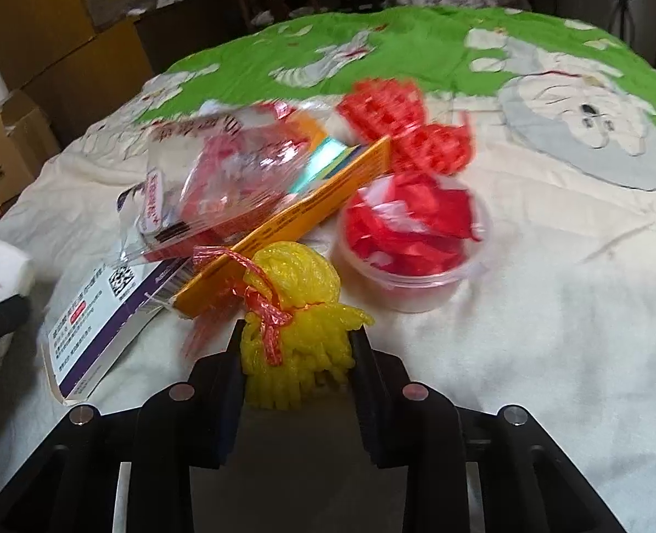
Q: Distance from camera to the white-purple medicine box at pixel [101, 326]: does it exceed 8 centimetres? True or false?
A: True
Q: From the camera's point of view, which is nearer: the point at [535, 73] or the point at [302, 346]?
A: The point at [302, 346]
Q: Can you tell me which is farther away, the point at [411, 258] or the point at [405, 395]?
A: The point at [411, 258]
